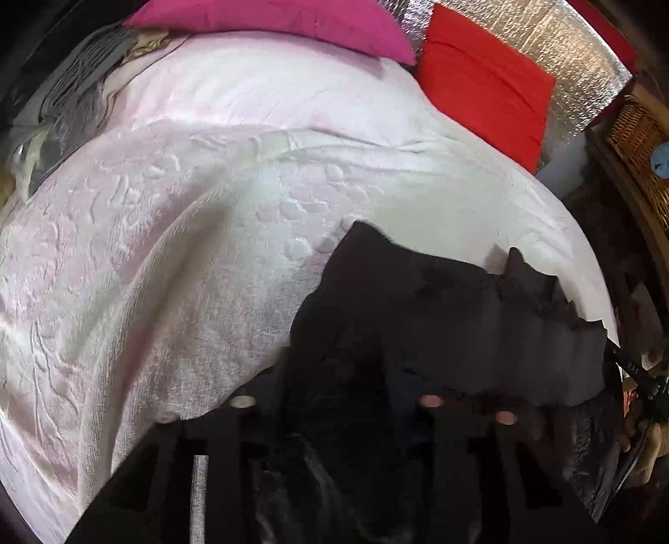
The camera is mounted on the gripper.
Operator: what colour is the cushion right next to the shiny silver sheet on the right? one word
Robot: red
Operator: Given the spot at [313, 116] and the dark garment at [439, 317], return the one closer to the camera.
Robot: the dark garment at [439, 317]
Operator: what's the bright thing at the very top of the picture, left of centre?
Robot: it's a pink cushion.
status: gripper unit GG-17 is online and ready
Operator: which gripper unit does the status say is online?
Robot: the status says unit GG-17 is online.
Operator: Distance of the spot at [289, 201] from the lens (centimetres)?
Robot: ~19.3 cm
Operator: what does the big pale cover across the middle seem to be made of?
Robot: soft, fuzzy fabric
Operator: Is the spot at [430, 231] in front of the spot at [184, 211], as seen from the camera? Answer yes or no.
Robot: no
